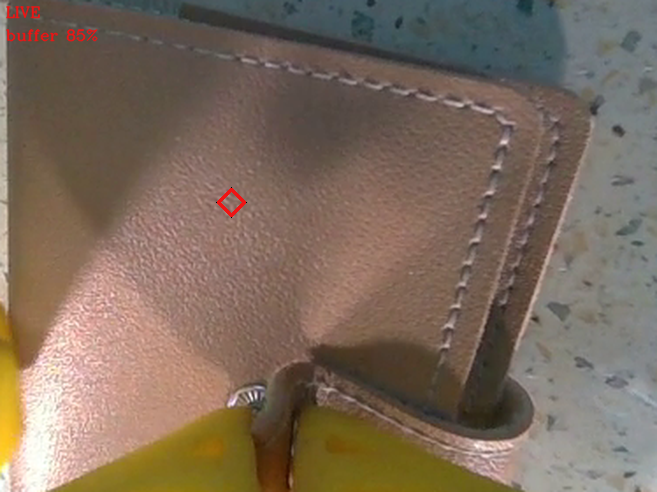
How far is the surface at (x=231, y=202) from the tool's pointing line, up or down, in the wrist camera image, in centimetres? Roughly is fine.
That's 3 centimetres up, gripper frame.
